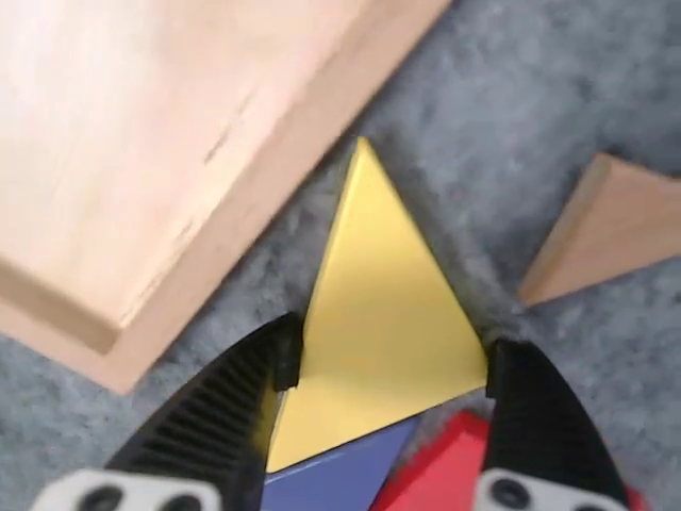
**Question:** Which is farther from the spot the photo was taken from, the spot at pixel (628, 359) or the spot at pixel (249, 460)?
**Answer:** Looking at the spot at pixel (628, 359) and the spot at pixel (249, 460), the one further back is the spot at pixel (628, 359).

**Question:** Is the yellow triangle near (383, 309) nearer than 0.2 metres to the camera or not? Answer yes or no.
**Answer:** yes

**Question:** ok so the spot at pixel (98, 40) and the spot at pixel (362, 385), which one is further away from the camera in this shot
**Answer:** Between the spot at pixel (98, 40) and the spot at pixel (362, 385), the one lying at greater depth is the spot at pixel (362, 385).

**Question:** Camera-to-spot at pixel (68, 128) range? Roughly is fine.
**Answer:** The camera is separated from the spot at pixel (68, 128) by 0.10 metres.

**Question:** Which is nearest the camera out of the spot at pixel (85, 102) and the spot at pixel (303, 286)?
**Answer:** In the comparison between the spot at pixel (85, 102) and the spot at pixel (303, 286), the closer to the camera is the spot at pixel (85, 102).

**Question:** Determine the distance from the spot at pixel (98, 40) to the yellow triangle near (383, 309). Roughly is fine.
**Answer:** The straight-line distance between the spot at pixel (98, 40) and the yellow triangle near (383, 309) is 0.08 metres.

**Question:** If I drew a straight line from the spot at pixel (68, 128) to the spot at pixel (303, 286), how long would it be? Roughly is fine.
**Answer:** The actual distance between the spot at pixel (68, 128) and the spot at pixel (303, 286) is close to 0.06 metres.

